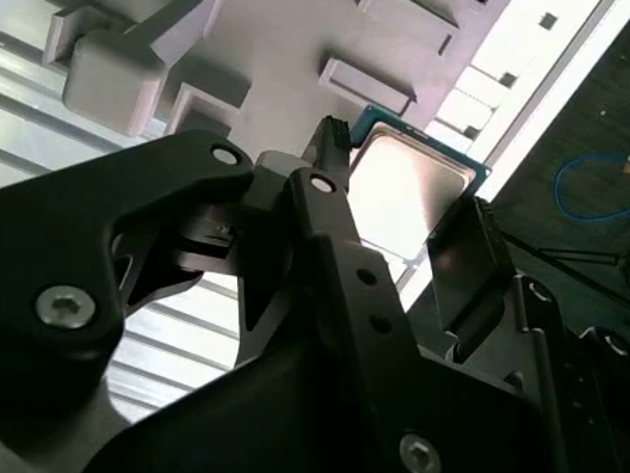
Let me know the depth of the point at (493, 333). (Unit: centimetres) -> The point at (493, 333) sits about 11.7cm away.
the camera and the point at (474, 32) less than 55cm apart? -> Yes.
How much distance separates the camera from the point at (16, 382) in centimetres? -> It's about 6.5cm away.
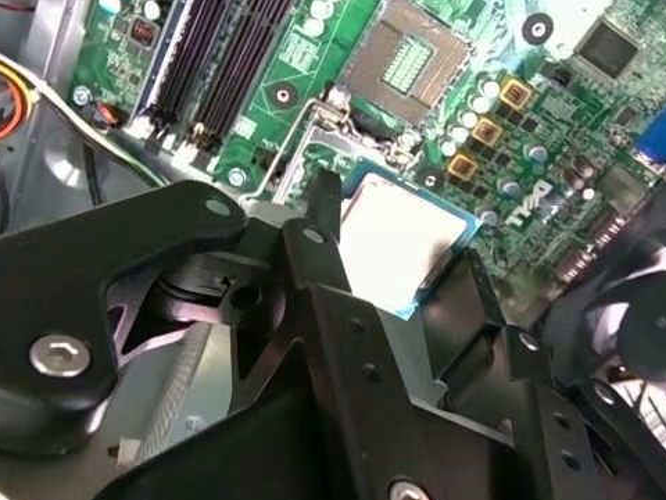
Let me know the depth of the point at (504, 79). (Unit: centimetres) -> The point at (504, 79) sits about 22.5cm away.
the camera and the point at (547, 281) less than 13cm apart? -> No.
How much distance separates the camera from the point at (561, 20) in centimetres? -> It's about 21.5cm away.
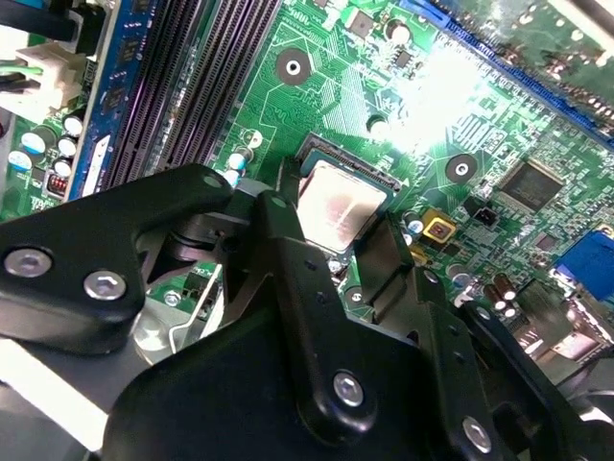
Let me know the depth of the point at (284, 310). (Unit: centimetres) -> The point at (284, 310) sits about 7.7cm away.
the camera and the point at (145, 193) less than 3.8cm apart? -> No.
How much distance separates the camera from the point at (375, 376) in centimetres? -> It's about 7.7cm away.
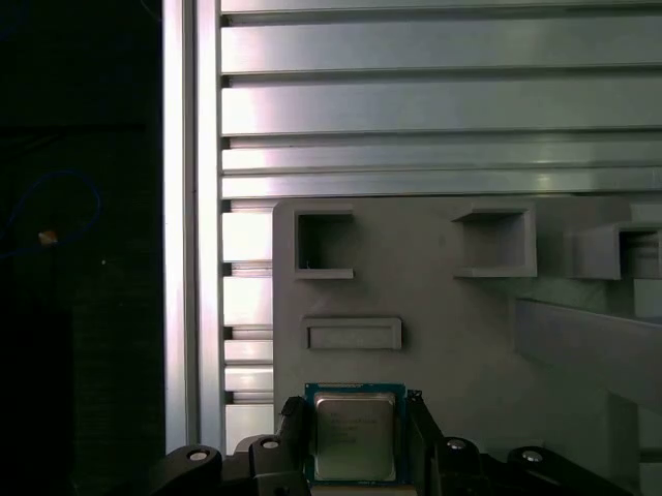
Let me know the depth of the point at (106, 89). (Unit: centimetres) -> The point at (106, 89) sits about 114.8cm away.
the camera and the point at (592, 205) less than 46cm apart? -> Yes.
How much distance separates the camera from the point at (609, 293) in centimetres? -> It's about 24.5cm away.
